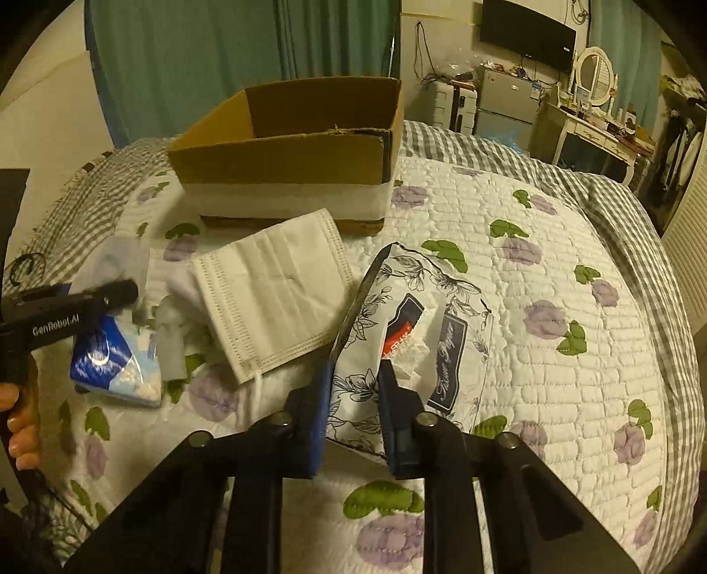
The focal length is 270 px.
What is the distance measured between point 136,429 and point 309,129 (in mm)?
410

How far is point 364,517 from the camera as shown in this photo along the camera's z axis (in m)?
0.126

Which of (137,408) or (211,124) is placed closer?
(137,408)

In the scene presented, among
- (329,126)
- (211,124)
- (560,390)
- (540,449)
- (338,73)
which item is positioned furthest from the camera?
(338,73)

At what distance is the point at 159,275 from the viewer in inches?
9.97

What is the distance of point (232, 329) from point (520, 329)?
0.696 feet

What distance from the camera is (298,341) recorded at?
0.169 meters

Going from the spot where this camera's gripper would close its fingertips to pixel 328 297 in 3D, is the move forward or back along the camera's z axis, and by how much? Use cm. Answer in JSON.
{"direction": "forward", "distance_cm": 4.7}

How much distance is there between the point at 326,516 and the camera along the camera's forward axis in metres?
0.127

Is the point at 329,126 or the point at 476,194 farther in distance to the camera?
the point at 329,126

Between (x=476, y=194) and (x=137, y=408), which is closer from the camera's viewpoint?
(x=137, y=408)

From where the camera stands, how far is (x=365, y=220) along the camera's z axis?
0.248 m

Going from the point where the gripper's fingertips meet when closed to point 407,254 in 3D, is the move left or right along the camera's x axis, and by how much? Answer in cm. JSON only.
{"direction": "right", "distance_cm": 3.1}

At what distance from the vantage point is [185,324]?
0.165 metres

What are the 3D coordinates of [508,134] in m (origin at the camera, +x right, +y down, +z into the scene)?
(1.000, -1.039, 1.311)

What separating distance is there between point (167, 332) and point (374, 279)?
14.5cm

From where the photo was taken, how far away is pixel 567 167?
4.409 feet

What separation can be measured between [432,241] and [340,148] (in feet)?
0.418

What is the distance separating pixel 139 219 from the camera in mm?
321

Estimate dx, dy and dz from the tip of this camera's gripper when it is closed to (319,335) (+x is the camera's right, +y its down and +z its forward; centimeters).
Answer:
(-2.2, -1.1, 4.4)

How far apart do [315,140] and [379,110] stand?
0.189 metres

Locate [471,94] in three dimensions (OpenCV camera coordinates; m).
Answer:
(0.709, -1.200, 1.177)

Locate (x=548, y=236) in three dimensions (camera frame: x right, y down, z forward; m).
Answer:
(0.232, -0.071, 0.257)

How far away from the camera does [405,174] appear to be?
1.067ft

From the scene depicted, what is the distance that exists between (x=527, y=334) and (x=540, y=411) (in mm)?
65

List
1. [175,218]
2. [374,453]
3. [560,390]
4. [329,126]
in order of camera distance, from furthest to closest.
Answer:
[329,126] > [175,218] > [560,390] > [374,453]

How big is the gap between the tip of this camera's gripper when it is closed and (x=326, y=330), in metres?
0.051
